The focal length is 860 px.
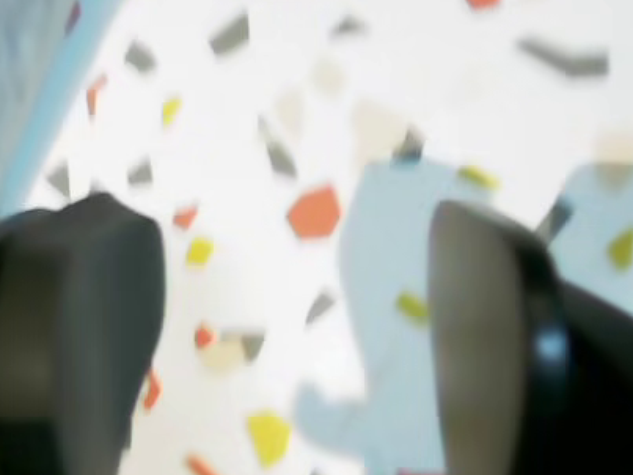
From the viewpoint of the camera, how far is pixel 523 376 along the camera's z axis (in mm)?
81

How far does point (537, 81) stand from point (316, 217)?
5.8 centimetres

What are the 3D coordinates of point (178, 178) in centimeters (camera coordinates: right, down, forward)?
(-3.6, -1.5, 21.9)

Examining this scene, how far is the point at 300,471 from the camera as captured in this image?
20.1cm

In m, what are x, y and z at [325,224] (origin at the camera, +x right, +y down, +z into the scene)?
(0.002, -0.003, 0.207)

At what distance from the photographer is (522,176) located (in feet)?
0.640

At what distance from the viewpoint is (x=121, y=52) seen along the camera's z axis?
9.02 inches

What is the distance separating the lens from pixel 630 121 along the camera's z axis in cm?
19.0

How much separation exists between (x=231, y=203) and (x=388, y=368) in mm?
56

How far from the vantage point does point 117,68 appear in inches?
9.01

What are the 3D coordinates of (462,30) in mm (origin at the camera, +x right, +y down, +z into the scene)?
(33, -47, 203)

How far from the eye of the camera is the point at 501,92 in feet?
0.651

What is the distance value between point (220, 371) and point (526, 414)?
13.7 centimetres

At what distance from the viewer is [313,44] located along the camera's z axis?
21.3 centimetres

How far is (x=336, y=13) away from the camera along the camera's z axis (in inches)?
8.36

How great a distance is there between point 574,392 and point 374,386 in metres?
0.118
